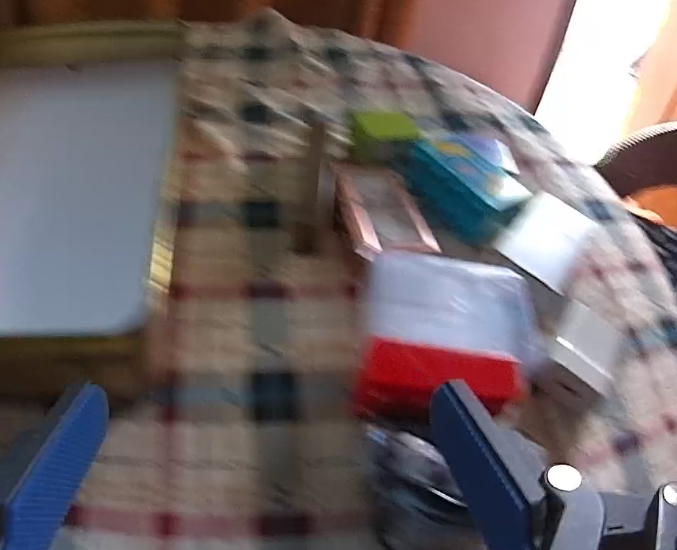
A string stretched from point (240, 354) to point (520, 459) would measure 0.133 metres.
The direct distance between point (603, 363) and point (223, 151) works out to 0.254 metres.
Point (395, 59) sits 0.402 metres from the camera.
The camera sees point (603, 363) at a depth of 0.192 metres.
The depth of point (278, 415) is 0.174 metres.
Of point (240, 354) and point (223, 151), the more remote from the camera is point (223, 151).
